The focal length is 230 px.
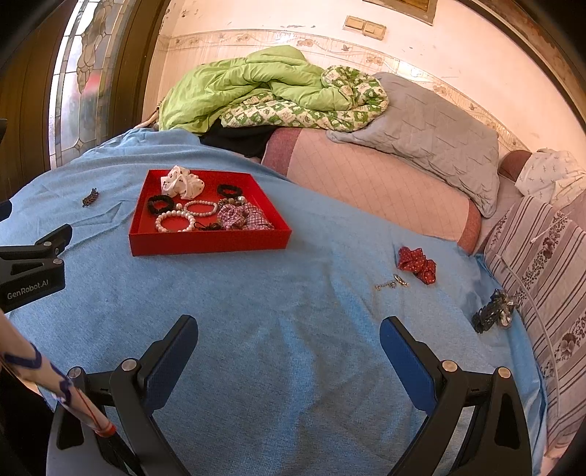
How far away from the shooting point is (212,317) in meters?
0.22

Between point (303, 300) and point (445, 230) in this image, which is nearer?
point (303, 300)

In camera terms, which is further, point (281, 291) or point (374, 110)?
point (374, 110)

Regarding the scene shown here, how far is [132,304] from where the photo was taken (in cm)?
19.5

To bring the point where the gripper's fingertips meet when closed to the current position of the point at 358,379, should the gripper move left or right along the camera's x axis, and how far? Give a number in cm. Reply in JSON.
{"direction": "right", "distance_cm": 7.2}

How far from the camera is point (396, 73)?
2.016 feet

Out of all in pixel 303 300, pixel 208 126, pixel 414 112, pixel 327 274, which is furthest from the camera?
pixel 208 126

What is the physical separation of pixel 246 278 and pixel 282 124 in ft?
1.85

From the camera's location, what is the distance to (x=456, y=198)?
1.941ft

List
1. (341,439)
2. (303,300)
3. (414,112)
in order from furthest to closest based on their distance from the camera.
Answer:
(414,112)
(303,300)
(341,439)

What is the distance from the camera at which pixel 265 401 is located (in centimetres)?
16.2

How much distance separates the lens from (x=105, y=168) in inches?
14.92

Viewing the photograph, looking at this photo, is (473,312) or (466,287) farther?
(466,287)

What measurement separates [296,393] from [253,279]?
0.511 feet

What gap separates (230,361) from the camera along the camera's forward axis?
0.19 m

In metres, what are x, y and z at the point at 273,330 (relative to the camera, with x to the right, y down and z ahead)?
(-0.016, 0.083, 0.231)

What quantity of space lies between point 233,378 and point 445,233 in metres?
0.74

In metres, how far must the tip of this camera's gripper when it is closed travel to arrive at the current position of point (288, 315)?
0.13

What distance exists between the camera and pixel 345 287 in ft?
1.05

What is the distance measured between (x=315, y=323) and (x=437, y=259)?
0.44 m

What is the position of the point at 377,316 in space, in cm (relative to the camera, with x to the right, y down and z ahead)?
(12.3, 8.9, 28.7)

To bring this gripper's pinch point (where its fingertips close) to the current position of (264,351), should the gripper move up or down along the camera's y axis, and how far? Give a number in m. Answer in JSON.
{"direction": "down", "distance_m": 0.060}

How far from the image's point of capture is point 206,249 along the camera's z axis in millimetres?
299

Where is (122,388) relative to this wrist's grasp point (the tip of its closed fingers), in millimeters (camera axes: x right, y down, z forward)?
(-55, 7, -82)

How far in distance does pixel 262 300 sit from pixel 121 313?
0.17 metres

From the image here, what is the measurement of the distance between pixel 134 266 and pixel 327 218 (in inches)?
15.42

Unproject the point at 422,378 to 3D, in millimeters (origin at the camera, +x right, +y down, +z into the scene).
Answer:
(49, 46, 63)
